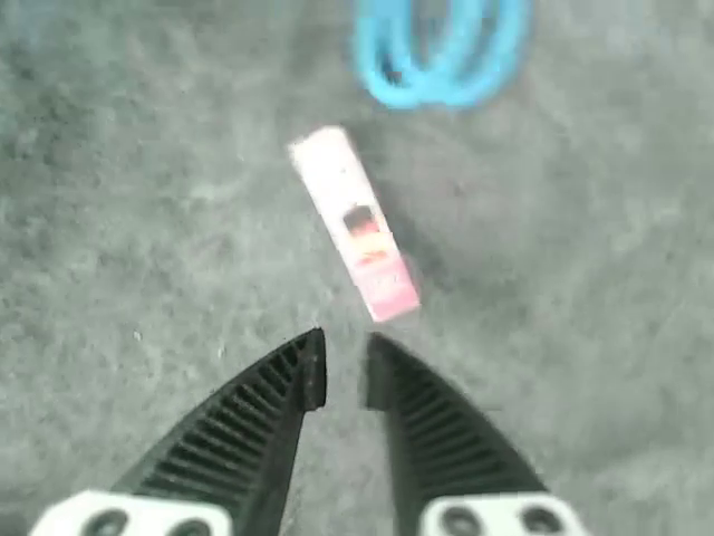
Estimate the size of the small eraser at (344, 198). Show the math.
True span: about 6.6 cm
Opposite edges: (312, 133), (402, 313)
Span in pixels = sqrt((402 - 312)^2 + (313 - 133)^2) = 201 px
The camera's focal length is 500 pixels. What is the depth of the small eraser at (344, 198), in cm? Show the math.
Distance from the camera = focal length * true span / span in pixels = 500 * 6.6 / 201 = 16.4 cm
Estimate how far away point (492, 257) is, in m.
0.171
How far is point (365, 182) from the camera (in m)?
0.155
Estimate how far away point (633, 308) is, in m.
0.178
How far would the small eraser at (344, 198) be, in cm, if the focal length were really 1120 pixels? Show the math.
Distance from the camera = focal length * true span / span in pixels = 1120 * 6.6 / 201 = 36.8 cm
